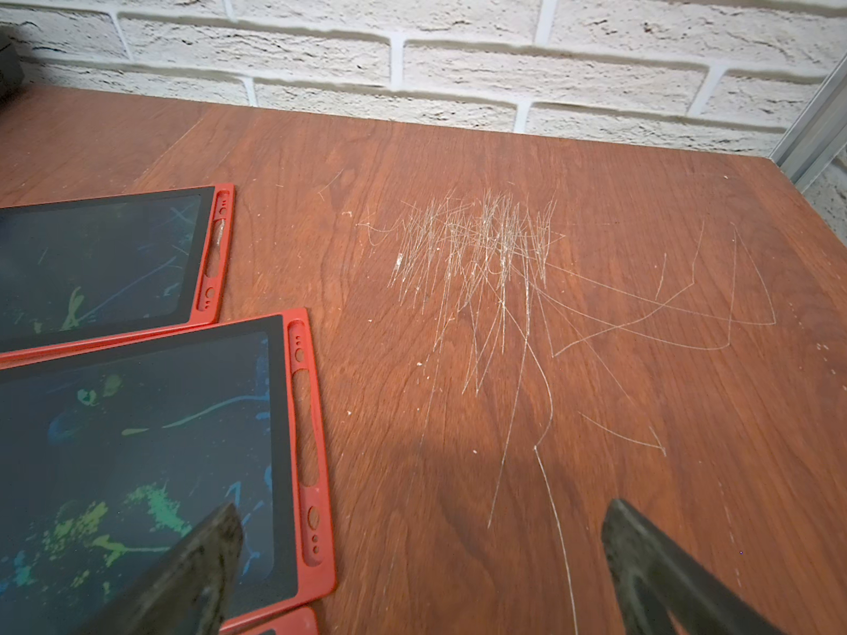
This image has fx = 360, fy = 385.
Prompt: Give the lateral move that would center the gripper on the writing tablet seen at <85, 453>. No need to be exact.
Response: 16 cm left.

Prompt: Along the approach vector, what's the offset from the TCP to the writing tablet seen at <85, 453>? No need to be exact.
Response: 6 cm.

